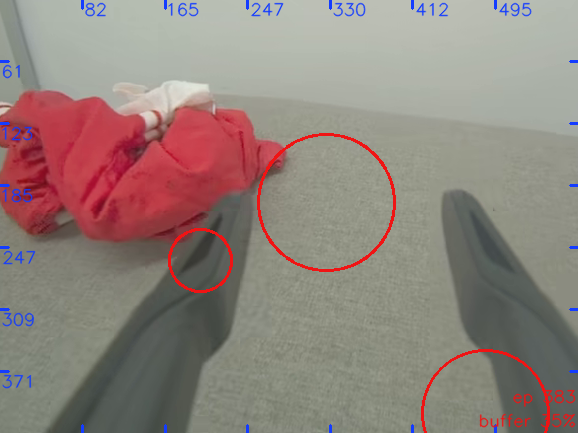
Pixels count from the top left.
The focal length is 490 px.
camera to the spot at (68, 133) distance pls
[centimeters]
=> 30.3
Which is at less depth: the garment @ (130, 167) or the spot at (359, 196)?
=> garment @ (130, 167)
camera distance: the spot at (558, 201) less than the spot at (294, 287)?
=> No.
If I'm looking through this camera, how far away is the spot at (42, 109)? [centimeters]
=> 31.4
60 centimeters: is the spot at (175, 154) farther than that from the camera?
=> No.
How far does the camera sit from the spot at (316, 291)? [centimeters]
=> 27.4
